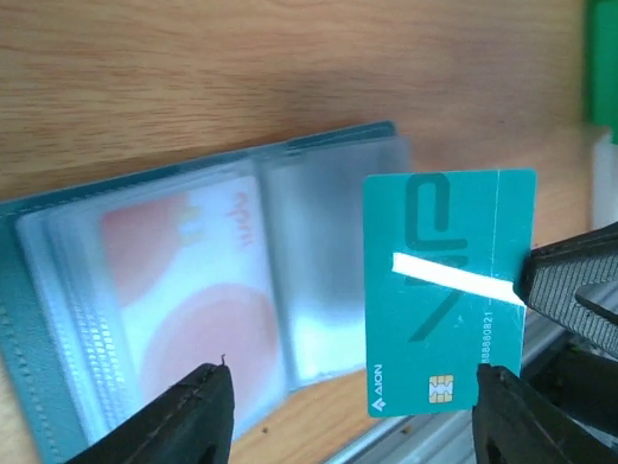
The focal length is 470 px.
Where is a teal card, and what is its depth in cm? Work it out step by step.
Location: (446, 234)
Endpoints: (365, 294), (513, 292)
Size in the image = sqrt((513 - 365)^2 + (294 - 292)^2) = 148 px
Real size: about 4.9 cm
Distance = focal length * real size / size in the image = 470 * 4.9 / 148 = 15.6 cm
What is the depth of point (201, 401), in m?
0.08
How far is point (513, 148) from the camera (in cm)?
31.3
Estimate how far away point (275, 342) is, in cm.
17.3
